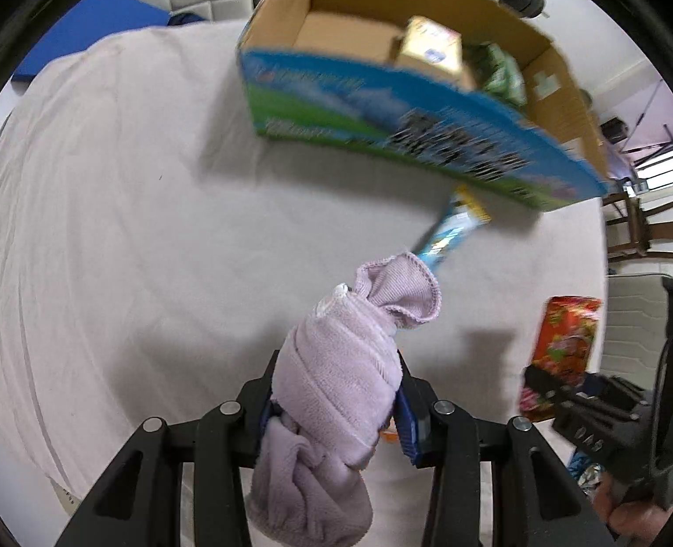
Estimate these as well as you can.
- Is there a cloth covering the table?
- Yes, a pale cloth covers the table.
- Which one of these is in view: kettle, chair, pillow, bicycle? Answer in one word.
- Chair
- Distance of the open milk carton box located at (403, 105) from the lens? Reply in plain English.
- The open milk carton box located at (403, 105) is at a depth of 143 millimetres.
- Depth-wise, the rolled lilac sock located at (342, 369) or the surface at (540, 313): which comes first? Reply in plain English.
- For the rolled lilac sock located at (342, 369) versus the surface at (540, 313), closer to the camera is the rolled lilac sock located at (342, 369).
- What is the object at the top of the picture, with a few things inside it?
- An open cardboard box
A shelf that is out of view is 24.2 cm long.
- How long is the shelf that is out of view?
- 24.2 cm
